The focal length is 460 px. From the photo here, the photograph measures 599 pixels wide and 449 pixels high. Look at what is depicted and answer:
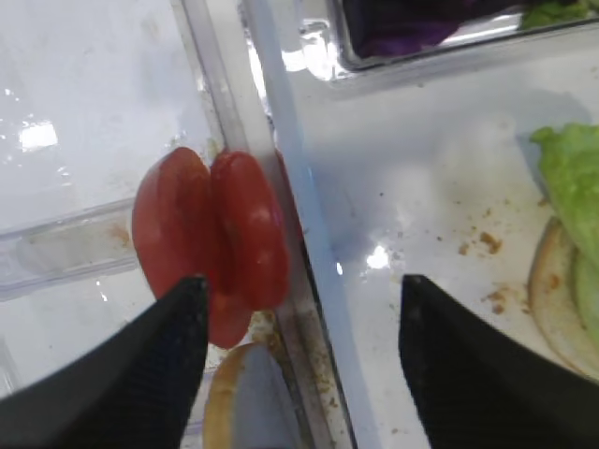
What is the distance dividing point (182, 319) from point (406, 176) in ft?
0.482

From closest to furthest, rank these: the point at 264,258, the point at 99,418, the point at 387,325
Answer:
the point at 99,418, the point at 264,258, the point at 387,325

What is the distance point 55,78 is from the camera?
0.233m

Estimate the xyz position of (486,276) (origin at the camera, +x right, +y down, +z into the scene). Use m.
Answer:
(0.090, 0.036, 0.223)

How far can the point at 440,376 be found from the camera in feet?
0.303

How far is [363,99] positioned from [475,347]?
15.2cm

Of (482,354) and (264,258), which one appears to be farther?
(264,258)

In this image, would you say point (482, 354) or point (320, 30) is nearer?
point (482, 354)

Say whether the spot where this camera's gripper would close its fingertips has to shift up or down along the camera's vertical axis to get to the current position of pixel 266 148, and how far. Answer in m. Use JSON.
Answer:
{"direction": "up", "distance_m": 0.055}

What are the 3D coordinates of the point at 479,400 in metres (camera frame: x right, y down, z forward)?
(0.028, 0.032, 0.074)

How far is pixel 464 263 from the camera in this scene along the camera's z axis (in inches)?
8.79

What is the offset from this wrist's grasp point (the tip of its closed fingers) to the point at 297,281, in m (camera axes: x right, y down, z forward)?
(-0.003, 0.012, 0.115)

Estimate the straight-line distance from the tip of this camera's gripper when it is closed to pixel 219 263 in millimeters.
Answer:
74

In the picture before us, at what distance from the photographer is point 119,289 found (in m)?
0.252

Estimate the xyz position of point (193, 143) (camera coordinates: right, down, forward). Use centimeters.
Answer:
(-5.4, -3.0, 23.1)

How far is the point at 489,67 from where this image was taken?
20.5 cm

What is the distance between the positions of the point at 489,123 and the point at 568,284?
80 millimetres

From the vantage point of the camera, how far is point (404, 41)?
0.198 m

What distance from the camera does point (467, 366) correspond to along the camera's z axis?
0.259ft

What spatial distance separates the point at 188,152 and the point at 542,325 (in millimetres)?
179

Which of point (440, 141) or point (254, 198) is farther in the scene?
point (440, 141)

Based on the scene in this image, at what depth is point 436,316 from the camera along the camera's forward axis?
3.67 inches

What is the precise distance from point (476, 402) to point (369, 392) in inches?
7.16

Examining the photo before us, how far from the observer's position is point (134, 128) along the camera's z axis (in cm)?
23.3

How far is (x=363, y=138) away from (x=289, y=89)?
4.2cm

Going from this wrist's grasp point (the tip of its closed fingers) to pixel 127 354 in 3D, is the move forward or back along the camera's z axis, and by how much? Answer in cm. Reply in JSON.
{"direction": "back", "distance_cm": 4.2}

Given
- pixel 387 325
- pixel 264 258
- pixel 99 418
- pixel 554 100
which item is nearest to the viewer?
pixel 99 418
